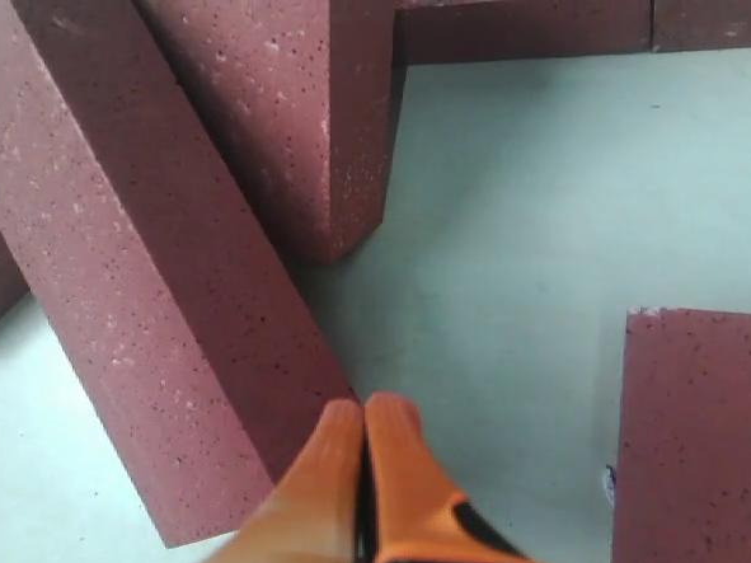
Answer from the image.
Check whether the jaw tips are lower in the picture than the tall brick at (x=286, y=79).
Yes.

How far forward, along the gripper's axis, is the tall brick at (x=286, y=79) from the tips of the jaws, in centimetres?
About 14.0 cm, forward only.

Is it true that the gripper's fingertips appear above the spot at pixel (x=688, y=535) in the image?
Yes.

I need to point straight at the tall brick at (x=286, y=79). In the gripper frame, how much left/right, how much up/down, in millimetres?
Go 28 mm left and 59 mm up.

